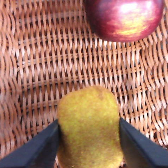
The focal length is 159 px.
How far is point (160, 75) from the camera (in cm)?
15.6
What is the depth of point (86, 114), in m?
0.109
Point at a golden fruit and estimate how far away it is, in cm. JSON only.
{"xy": [88, 141], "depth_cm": 10.9}
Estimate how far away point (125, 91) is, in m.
0.169
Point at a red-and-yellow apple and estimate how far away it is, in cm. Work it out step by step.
Position in the image: (124, 17)
Edge pixels: (88, 21), (160, 21)
Span in the image = 160 − 88 = 72 px
Actual span ≈ 6.1 cm
Depth = focal length × actual span ÷ span in the image = 159 × 6.1 ÷ 72 = 13.5 cm
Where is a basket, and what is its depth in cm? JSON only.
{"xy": [27, 70], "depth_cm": 15.7}
